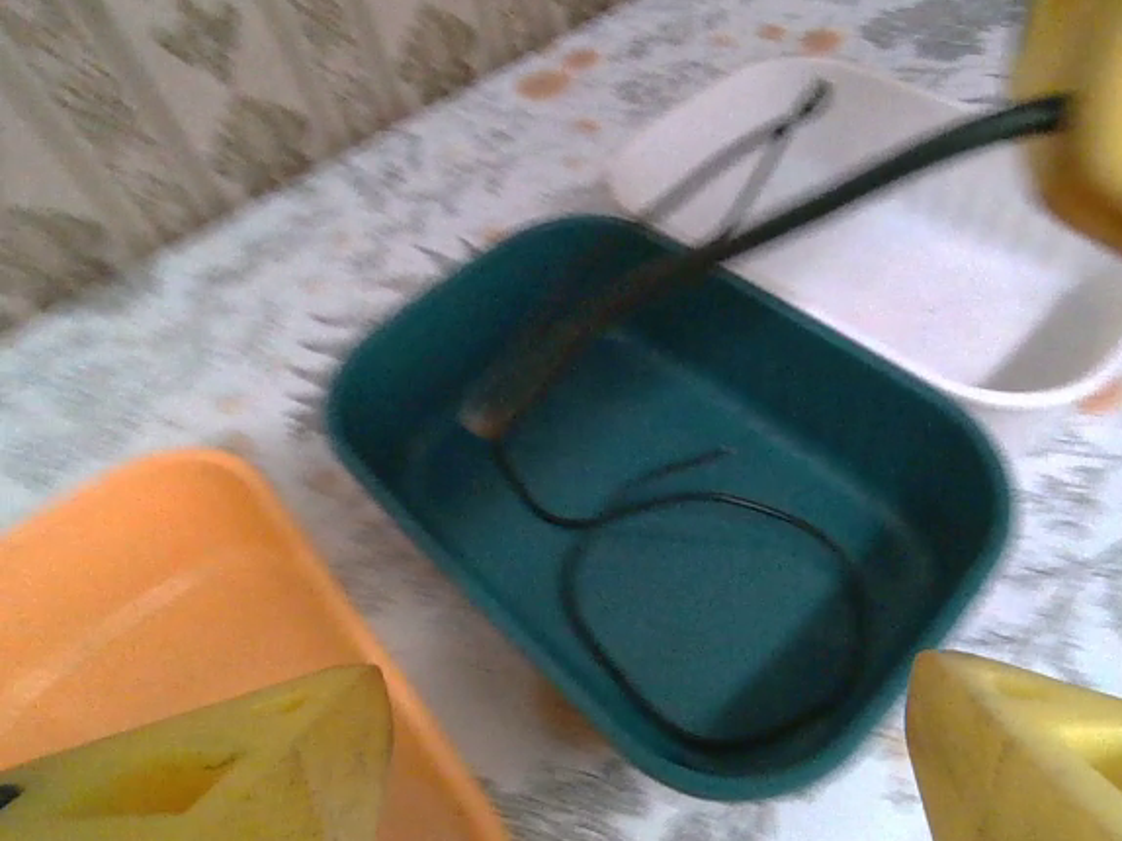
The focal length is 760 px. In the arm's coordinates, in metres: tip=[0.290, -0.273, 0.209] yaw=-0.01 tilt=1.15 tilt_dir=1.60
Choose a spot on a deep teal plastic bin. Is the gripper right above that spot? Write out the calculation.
Deep teal plastic bin: at (821, 370)
Going straight down, the gripper lands: below the image
Gap right in the image ≈ 0.061 m
Gap up in the image ≈ 0.174 m
Image right, in the arm's axes = (cos(yaw), sin(yaw)) = (cos(-0.01), sin(-0.01)) = (1.000, -0.010)
Image up, in the arm's axes = (-sin(yaw), cos(yaw)) = (0.010, 1.000)
Move = gap right × image right + gap up × image up = 0.061 × (1.000, -0.010) + 0.174 × (0.010, 1.000) = (0.063, 0.173) m
Target = tip + move = (0.290, -0.273) + (0.063, 0.173) = (0.353, -0.100) m
Distance to move = √(0.063² + 0.173²) = 0.184 m
Lined up (within 0.02 m)? 0.184 ≥ 0.02, so no
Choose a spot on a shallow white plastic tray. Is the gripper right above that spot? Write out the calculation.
Shallow white plastic tray: at (978, 282)
Going straight down, the gripper lands: below the image
Gap right in the image ≈ 0.159 m
Gap up in the image ≈ 0.267 m
Image right, in the arm's axes = (cos(yaw), sin(yaw)) = (cos(-0.01), sin(-0.01)) = (1.000, -0.010)
Image up, in the arm's axes = (-sin(yaw), cos(yaw)) = (0.010, 1.000)
Move = gap right × image right + gap up × image up = 0.159 × (1.000, -0.010) + 0.267 × (0.010, 1.000) = (0.162, 0.265) m
Target = tip + move = (0.290, -0.273) + (0.162, 0.265) = (0.452, -0.008) m
Distance to move = √(0.162² + 0.265²) = 0.311 m
Lined up (within 0.02 m)? 0.311 ≥ 0.02, so no
